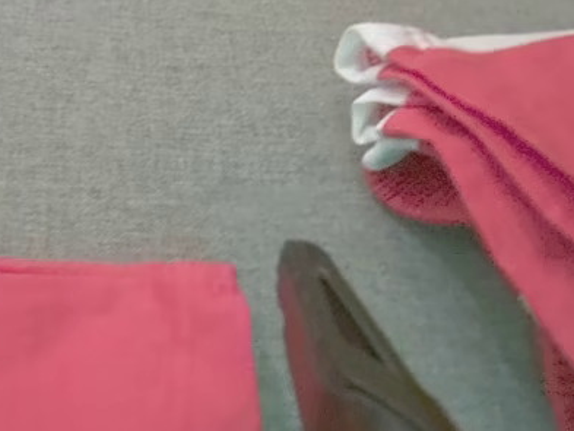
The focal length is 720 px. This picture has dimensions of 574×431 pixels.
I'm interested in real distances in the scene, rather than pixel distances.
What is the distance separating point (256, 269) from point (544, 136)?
6.5 cm

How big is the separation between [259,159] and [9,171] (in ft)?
0.21

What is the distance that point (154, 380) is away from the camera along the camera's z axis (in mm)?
142

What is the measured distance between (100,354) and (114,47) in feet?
0.34

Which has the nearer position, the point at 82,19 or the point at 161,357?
the point at 161,357

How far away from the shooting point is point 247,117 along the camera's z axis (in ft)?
0.66

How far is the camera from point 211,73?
209mm

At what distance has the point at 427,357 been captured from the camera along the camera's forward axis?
0.17 metres

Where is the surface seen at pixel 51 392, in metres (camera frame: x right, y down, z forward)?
(-0.047, 0.036, 0.140)

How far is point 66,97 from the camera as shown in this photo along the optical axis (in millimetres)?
192

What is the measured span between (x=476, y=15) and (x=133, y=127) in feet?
0.42

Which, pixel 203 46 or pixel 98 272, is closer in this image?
pixel 98 272

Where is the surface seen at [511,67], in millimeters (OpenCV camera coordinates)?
(52, -36, 188)

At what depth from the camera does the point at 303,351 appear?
0.312 ft

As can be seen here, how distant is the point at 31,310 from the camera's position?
14.9 cm

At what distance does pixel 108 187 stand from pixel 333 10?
0.10 meters

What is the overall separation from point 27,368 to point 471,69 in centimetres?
12.0

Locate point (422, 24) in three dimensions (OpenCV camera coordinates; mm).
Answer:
(42, -61, 244)

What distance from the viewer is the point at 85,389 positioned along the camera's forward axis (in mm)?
141

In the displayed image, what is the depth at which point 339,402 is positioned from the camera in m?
0.08
